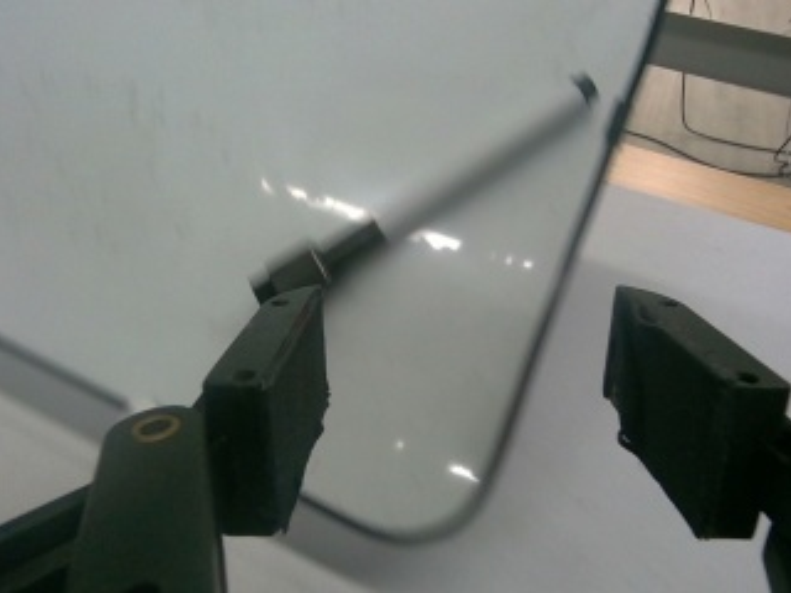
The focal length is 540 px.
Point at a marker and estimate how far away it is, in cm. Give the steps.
Pixel: (310, 265)
Edges: (257, 299), (596, 90)
Apparent size = sqrt((596 - 257)^2 + (299 - 90)^2) = 398 px
Actual size: about 12.6 cm
Distance from the camera = focal length * actual size / apparent size = 540 * 12.6 / 398 = 17.1 cm
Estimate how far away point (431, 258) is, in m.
0.17
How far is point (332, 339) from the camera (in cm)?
17.3
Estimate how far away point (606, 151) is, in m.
0.16
